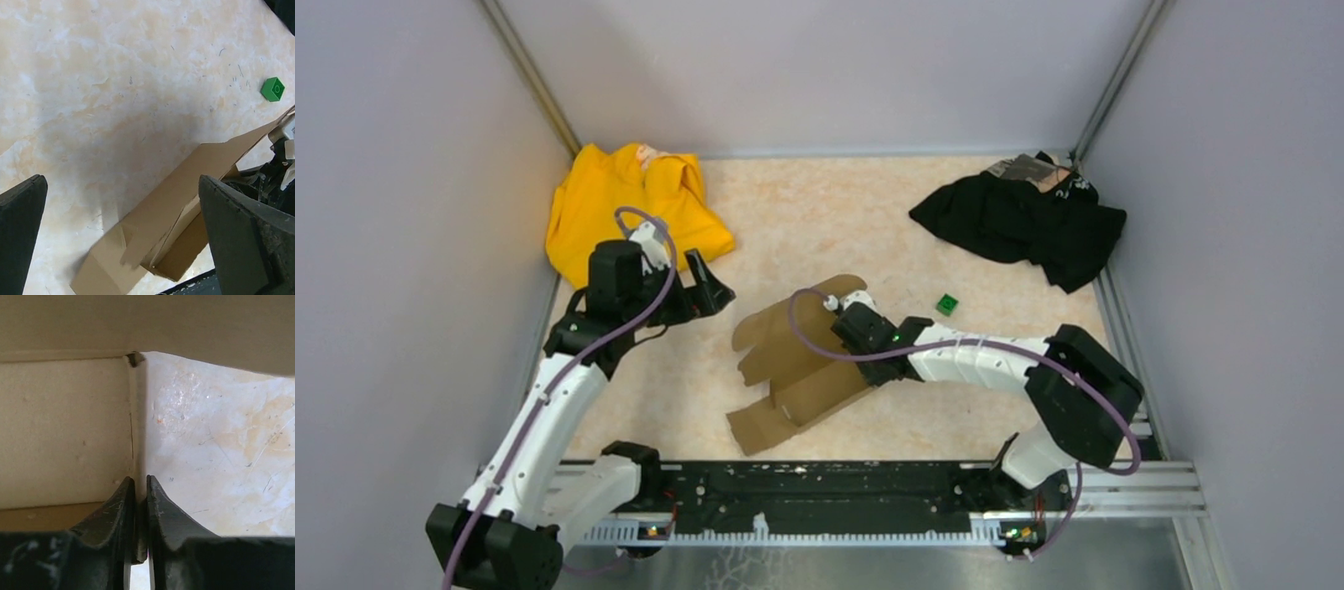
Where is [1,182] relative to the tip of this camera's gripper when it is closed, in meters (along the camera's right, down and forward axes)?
(-0.143, 0.019, 0.124)

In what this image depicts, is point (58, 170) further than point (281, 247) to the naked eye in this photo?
Yes

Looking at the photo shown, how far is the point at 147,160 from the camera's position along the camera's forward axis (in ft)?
1.24

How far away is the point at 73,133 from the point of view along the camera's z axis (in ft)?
1.04

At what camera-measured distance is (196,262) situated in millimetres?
433

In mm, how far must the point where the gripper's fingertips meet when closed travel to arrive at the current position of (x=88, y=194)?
194

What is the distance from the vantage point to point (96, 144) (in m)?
0.33

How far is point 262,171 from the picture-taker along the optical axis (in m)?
0.33

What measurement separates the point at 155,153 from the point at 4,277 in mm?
301

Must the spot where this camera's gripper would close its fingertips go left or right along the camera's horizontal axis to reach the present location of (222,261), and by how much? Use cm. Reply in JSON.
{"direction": "right", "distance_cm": 4.7}

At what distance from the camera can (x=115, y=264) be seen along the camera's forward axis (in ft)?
1.14

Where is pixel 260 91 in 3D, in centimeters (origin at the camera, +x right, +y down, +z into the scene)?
(20.9, -10.5, 51.3)

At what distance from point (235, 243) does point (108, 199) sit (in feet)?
0.85

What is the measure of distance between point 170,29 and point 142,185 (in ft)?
0.76

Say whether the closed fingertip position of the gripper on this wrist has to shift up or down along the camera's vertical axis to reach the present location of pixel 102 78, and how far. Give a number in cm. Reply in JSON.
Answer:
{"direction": "up", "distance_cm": 10.8}

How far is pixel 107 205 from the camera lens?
0.34 m

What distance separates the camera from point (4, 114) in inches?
10.72

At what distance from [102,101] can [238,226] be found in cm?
26.7

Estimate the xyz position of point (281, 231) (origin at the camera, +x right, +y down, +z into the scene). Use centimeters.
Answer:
(3.6, 2.3, 7.6)

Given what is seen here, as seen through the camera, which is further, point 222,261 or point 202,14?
point 202,14

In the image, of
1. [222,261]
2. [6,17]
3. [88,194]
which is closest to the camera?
[222,261]

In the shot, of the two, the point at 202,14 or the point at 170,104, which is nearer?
the point at 170,104

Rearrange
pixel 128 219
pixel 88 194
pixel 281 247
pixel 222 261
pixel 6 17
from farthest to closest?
pixel 128 219
pixel 88 194
pixel 6 17
pixel 222 261
pixel 281 247

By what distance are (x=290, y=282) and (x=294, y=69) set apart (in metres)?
0.60

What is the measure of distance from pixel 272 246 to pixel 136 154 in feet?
0.96

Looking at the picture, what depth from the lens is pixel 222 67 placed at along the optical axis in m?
0.46

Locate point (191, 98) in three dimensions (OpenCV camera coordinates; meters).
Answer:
(0.067, -0.077, 0.420)
